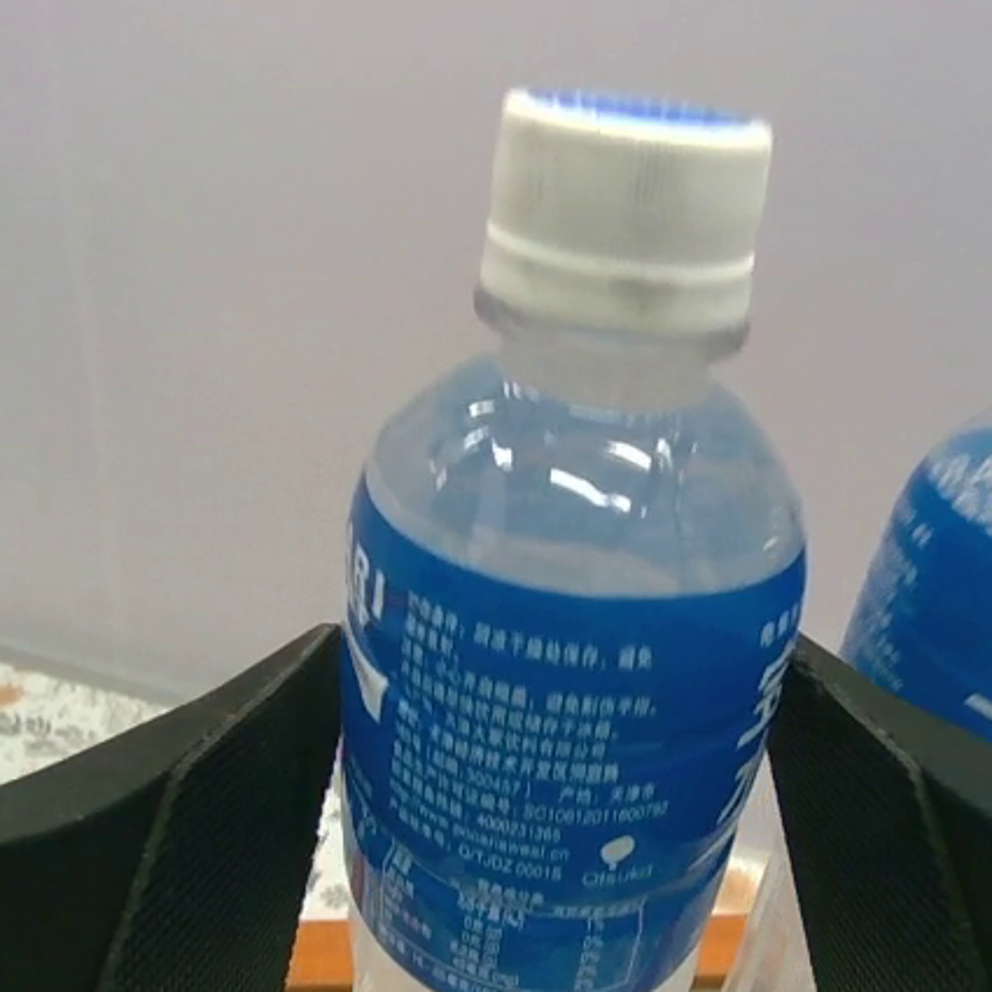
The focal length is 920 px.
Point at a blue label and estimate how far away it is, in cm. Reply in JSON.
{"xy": [554, 750], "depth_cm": 10.4}
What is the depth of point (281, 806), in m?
0.12
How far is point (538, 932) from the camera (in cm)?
11.8
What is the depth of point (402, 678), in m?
0.11
